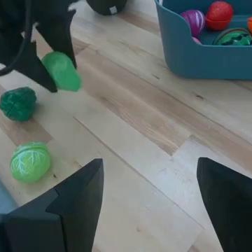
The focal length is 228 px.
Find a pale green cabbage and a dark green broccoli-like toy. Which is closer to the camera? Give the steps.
Pale green cabbage: at (29, 162), depth ≈ 27.0 cm
Dark green broccoli-like toy: at (17, 103), depth ≈ 32.7 cm
Depths: 27.0 < 32.7
Closer: pale green cabbage
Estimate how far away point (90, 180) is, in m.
0.081
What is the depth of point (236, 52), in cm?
28.8
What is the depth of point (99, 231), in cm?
25.6
